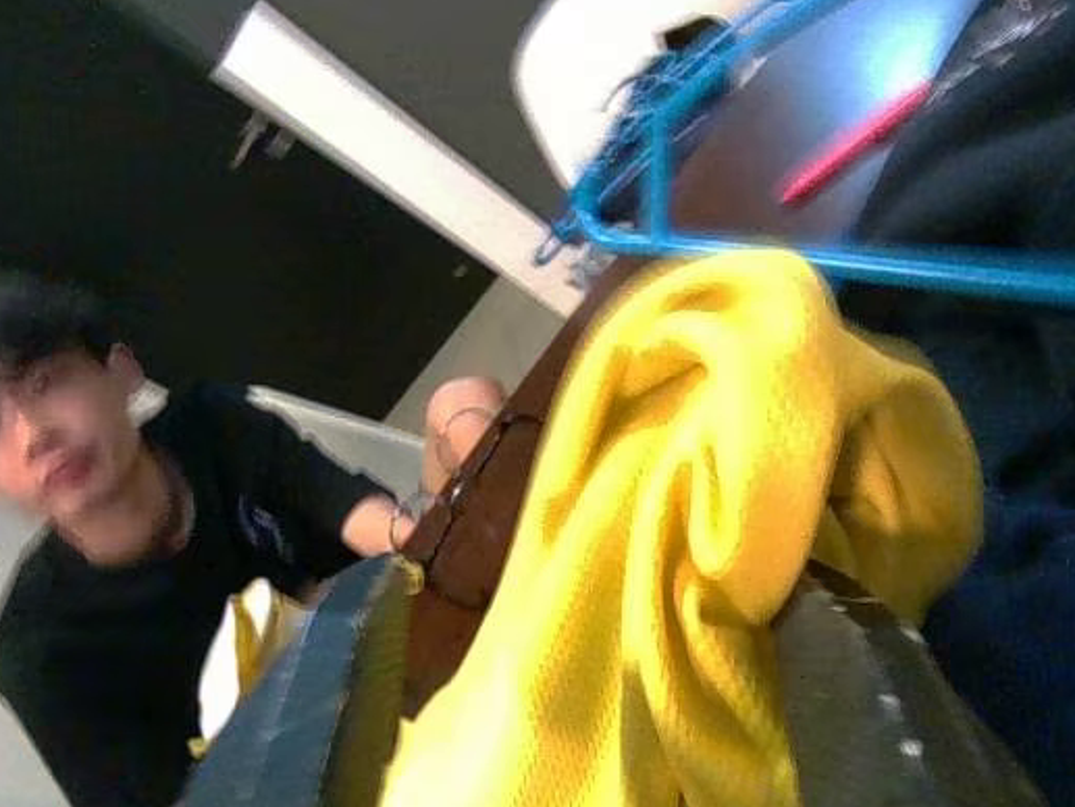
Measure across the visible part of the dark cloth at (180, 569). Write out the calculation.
Physical size ~ 43.0 cm
Opposite edges: (42, 757), (287, 426)
Apparent size = sqrt((287 - 42)**2 + (757 - 426)**2) = 412 px
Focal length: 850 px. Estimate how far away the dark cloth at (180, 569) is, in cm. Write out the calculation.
Distance from the camera = focal length * physical size / apparent size = 850 * 43.0 / 412 = 88.7 cm
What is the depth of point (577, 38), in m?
0.90
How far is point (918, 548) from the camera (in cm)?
11.3
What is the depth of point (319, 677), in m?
0.08
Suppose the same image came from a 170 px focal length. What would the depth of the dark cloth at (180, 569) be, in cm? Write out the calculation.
Distance from the camera = focal length * physical size / apparent size = 170 * 43.0 / 412 = 17.7 cm
